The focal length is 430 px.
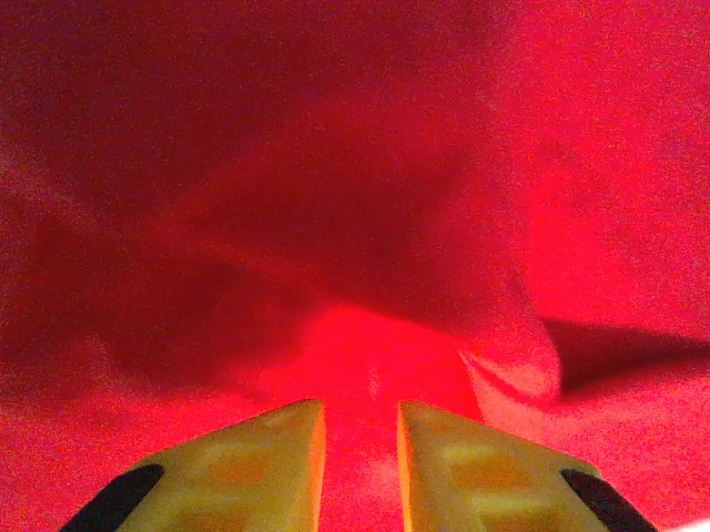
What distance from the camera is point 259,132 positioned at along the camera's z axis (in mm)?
97

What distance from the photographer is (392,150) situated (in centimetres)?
11.1

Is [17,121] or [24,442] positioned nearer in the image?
[17,121]

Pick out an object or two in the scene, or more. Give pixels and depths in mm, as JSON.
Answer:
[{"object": "red t-shirt", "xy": [333, 201], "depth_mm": 109}]

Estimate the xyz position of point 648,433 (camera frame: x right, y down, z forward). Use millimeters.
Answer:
(144, 83, 209)

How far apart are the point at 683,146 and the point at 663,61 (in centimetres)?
3.4

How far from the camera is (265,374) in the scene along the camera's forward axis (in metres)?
0.12

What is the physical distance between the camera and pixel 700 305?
189mm

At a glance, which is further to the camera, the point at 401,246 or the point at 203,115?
the point at 401,246

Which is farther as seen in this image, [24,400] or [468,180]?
[468,180]

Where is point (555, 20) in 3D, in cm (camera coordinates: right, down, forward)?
(5.4, -6.6, 11.5)

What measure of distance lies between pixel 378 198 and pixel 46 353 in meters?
0.09

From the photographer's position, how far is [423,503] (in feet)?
0.20

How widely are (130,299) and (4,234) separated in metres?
0.03

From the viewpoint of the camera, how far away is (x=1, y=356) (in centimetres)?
9.3

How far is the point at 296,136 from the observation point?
0.10 m

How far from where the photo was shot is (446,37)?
0.348 ft
